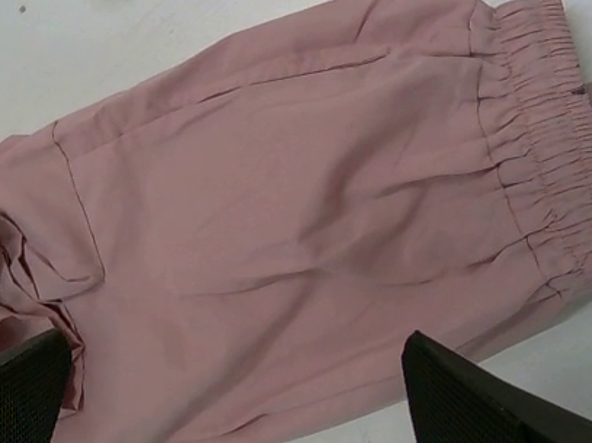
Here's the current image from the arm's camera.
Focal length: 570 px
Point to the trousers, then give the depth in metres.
(287, 209), 0.334 meters
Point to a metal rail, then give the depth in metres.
metal rail not visible
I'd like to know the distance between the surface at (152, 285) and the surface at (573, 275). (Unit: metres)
approximately 0.273 meters
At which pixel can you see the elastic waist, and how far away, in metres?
(563, 166), 0.288 meters
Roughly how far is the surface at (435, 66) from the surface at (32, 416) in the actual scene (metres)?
approximately 0.259 meters
